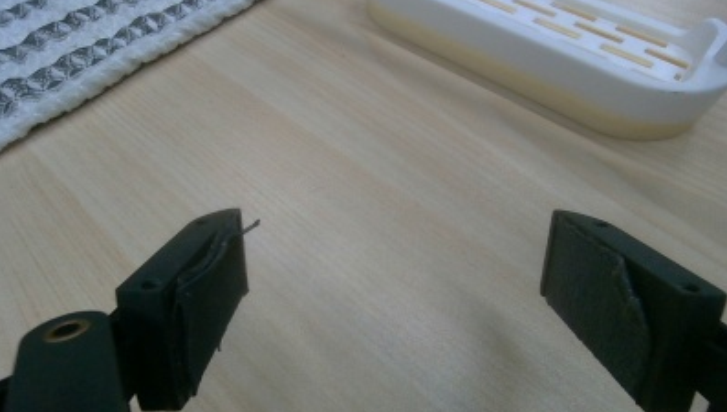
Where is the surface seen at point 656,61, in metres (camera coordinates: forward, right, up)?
(0.170, 0.125, 0.062)

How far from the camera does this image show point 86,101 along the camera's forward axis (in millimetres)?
177

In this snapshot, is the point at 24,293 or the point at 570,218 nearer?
the point at 570,218

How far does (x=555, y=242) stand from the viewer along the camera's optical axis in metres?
0.092

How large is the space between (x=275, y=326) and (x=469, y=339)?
0.059m

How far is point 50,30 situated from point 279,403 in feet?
0.712

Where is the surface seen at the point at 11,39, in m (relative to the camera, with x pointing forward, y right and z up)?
(0.192, -0.174, 0.083)

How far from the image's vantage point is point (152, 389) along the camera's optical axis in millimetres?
64

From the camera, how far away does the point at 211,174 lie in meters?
0.154

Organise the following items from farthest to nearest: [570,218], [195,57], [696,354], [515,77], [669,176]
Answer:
[195,57] > [515,77] > [669,176] > [570,218] > [696,354]

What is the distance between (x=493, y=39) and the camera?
169 mm

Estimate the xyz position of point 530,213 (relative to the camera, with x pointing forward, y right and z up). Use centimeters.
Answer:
(14.4, 6.0, -0.3)

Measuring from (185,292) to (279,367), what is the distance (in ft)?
0.201

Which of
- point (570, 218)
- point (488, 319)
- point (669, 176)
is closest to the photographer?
point (570, 218)

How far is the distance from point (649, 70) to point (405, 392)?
160 mm

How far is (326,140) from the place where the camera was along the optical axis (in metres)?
0.164

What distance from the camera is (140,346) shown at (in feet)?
0.206

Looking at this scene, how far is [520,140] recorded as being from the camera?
0.534 ft

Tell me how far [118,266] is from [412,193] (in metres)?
0.106

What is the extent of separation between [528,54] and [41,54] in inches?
8.87

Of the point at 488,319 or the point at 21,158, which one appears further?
the point at 21,158

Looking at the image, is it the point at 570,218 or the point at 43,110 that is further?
the point at 43,110

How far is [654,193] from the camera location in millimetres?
148
